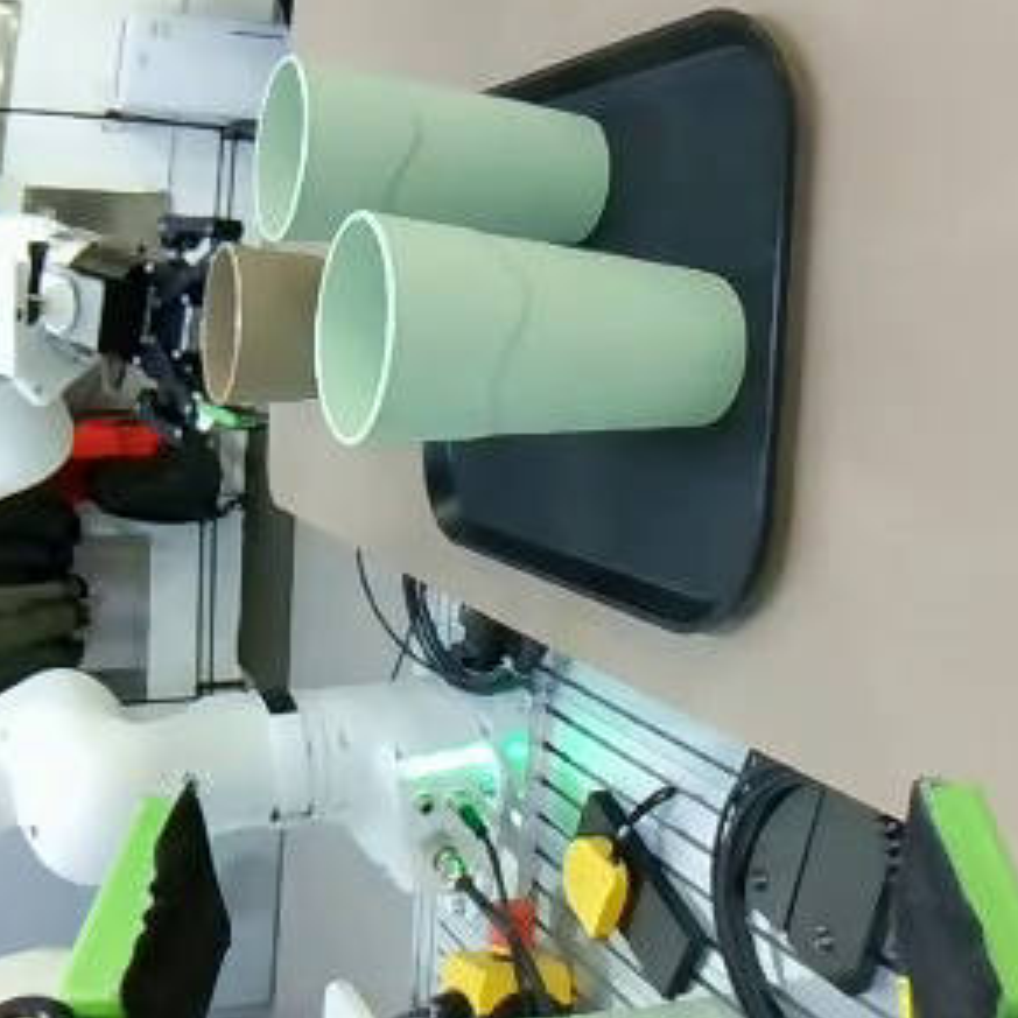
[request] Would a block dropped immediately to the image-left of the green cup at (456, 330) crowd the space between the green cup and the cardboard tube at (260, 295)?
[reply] Yes.
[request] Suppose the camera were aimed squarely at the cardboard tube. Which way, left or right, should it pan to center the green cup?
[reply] Right.
